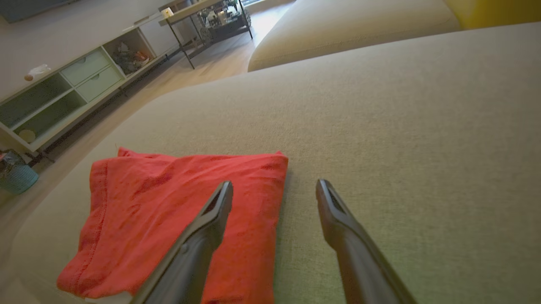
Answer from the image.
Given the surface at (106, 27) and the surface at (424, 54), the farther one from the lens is the surface at (106, 27).
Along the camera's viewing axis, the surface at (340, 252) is 7.8 cm out.
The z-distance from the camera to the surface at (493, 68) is 20.2 cm.
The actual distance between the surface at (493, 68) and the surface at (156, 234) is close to 35.7 cm.
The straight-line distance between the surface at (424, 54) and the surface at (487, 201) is 22.0 cm.
